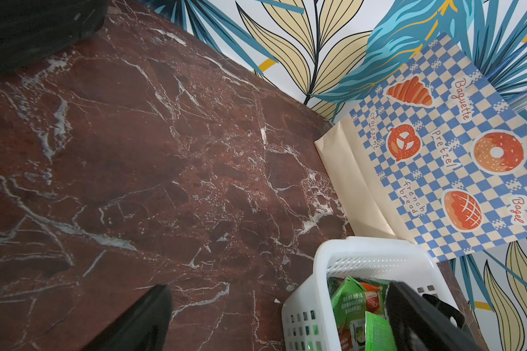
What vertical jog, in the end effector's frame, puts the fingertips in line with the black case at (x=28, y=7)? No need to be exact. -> up: 11 cm
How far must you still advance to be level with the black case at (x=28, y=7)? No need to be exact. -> 15 cm
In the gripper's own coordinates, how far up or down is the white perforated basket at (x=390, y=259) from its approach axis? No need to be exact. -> down: 15 cm
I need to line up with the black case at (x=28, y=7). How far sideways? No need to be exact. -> left: 20 cm
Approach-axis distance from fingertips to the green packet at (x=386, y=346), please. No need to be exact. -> 5 cm
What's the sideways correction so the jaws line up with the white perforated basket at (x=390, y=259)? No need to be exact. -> right: 15 cm
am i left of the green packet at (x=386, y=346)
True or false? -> true
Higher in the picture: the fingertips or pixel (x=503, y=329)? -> the fingertips
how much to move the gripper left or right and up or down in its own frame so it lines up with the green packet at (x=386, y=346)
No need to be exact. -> right: 10 cm, then down: 14 cm
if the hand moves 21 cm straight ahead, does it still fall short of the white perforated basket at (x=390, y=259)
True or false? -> false
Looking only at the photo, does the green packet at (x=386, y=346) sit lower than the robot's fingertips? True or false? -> true
